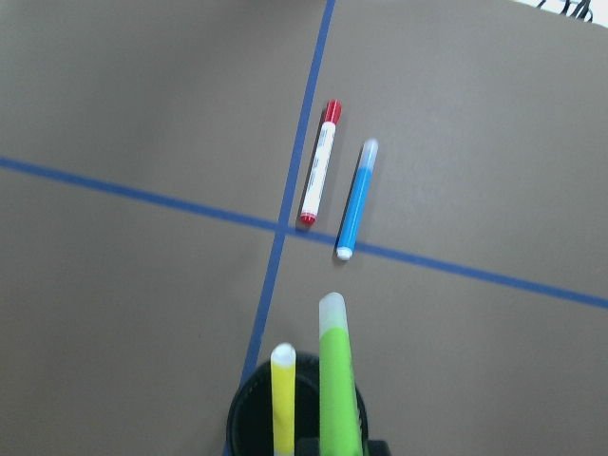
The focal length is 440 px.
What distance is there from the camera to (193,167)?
1.436 feet

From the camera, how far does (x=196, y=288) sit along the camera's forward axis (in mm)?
394

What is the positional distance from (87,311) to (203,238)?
115 mm

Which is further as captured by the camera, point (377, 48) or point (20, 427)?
point (377, 48)

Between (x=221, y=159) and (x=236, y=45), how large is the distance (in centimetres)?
15.0

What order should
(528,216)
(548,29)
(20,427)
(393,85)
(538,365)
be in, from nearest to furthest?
(20,427)
(538,365)
(528,216)
(393,85)
(548,29)

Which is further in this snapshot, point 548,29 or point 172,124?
point 548,29

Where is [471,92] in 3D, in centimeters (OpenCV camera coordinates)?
(20.1, -16.1, 52.7)

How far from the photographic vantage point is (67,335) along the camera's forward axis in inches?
14.33

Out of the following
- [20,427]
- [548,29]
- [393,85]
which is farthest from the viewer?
[548,29]

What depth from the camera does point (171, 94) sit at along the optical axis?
46.5cm

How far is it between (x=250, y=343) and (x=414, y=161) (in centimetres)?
25.9

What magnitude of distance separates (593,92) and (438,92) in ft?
0.700

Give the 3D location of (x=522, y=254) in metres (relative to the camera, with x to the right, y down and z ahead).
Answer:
(0.226, 0.029, 0.455)

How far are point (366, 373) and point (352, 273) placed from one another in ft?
0.303

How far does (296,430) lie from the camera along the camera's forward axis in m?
0.353

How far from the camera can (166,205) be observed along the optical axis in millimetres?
419

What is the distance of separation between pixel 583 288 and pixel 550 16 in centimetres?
38.4

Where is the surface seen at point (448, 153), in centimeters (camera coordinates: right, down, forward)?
(16.1, -8.2, 48.9)

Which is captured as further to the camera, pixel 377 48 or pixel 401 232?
pixel 377 48

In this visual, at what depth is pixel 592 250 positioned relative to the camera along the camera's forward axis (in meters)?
0.469

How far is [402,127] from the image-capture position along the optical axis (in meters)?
0.493

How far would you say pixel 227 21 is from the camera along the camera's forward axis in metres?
0.512
